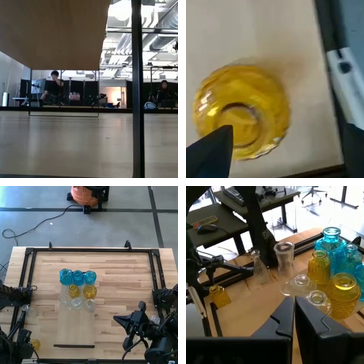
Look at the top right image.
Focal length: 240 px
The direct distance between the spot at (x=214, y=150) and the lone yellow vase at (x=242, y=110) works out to 5.8cm.
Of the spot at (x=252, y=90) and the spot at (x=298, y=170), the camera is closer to the spot at (x=252, y=90).
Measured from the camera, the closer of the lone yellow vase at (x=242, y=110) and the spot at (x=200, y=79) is the lone yellow vase at (x=242, y=110).
